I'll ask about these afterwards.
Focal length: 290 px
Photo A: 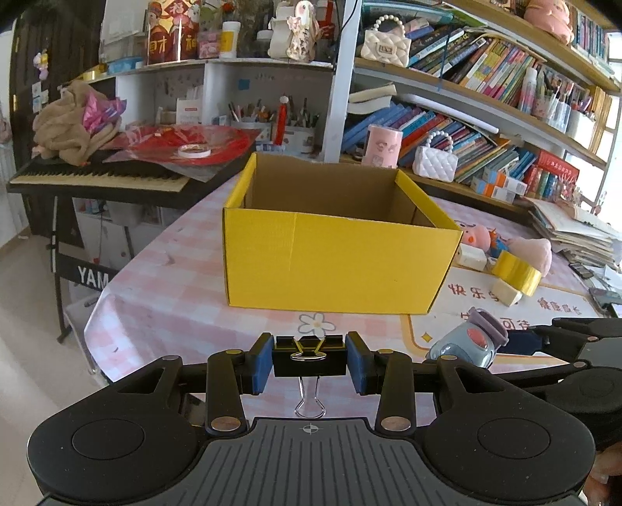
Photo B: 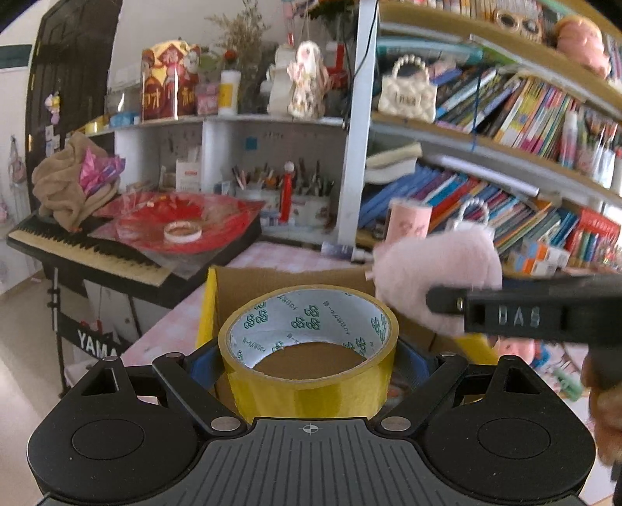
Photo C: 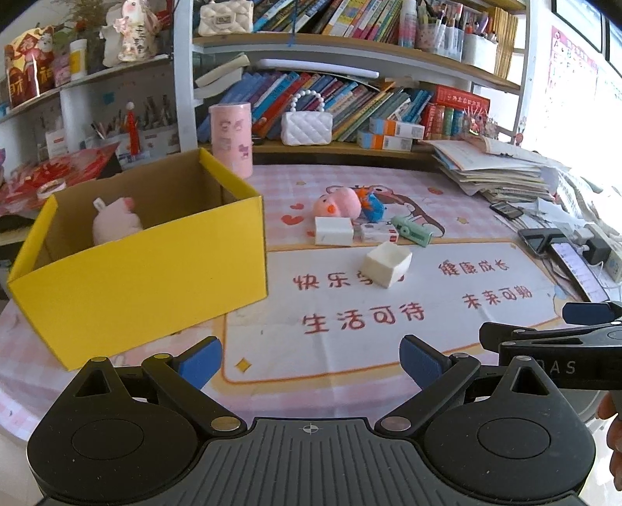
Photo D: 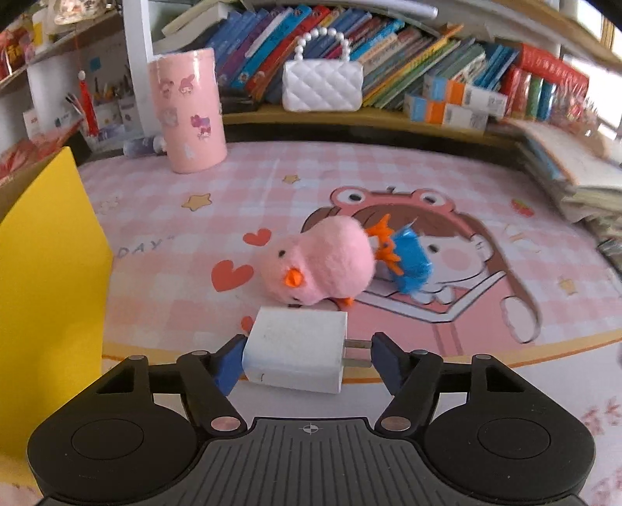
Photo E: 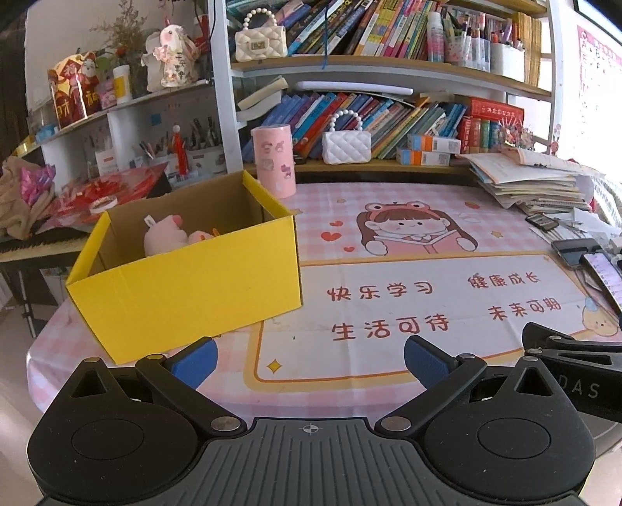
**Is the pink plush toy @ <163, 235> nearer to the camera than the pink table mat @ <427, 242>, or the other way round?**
Between the pink table mat @ <427, 242> and the pink plush toy @ <163, 235>, the one that comes first in depth is the pink plush toy.

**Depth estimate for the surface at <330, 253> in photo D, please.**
The surface at <330, 253> in photo D is at a depth of 6.7 inches.

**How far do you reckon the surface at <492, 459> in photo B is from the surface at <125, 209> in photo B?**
The vector from the surface at <492, 459> in photo B to the surface at <125, 209> in photo B has a length of 32.4 inches.

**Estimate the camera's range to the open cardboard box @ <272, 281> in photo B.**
The open cardboard box @ <272, 281> in photo B lies at roughly 12.6 inches from the camera.

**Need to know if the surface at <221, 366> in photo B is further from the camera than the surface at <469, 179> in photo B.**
No

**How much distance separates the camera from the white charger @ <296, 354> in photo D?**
The distance between the lens and the white charger @ <296, 354> in photo D is 5.1 inches.

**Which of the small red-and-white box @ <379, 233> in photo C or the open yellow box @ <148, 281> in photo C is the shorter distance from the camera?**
Looking at the small red-and-white box @ <379, 233> in photo C and the open yellow box @ <148, 281> in photo C, the camera sits closer to the open yellow box.

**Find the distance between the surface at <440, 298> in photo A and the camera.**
The surface at <440, 298> in photo A appears at a camera distance of 14.5 inches.

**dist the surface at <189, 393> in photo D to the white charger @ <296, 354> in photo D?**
The 3D distance between the surface at <189, 393> in photo D and the white charger @ <296, 354> in photo D comes to 2.6 inches.

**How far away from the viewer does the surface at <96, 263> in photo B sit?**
Relative to the camera, the surface at <96, 263> in photo B sits at a depth of 19.5 inches.

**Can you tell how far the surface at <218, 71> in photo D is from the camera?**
The surface at <218, 71> in photo D is at a depth of 16.1 inches.

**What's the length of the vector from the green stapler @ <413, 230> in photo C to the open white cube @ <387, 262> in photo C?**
The direct distance between the green stapler @ <413, 230> in photo C and the open white cube @ <387, 262> in photo C works out to 4.6 inches.

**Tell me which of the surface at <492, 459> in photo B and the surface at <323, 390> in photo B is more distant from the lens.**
Of the surface at <492, 459> in photo B and the surface at <323, 390> in photo B, the one farther from the camera is the surface at <323, 390> in photo B.

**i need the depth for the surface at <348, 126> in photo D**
Relative to the camera, the surface at <348, 126> in photo D sits at a depth of 16.7 inches.

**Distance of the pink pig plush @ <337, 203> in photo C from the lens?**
The z-distance from the camera to the pink pig plush @ <337, 203> in photo C is 16.3 inches.

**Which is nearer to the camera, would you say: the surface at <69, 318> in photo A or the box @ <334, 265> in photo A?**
Comparing the surface at <69, 318> in photo A with the box @ <334, 265> in photo A, the nearer to the camera is the box @ <334, 265> in photo A.

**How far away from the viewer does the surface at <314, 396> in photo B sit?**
Relative to the camera, the surface at <314, 396> in photo B sits at a depth of 3.7 inches.

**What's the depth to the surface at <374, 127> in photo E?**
Measured from the camera, the surface at <374, 127> in photo E is 27.8 inches away.

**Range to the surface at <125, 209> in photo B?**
Along the camera's viewing axis, the surface at <125, 209> in photo B is 25.2 inches out.

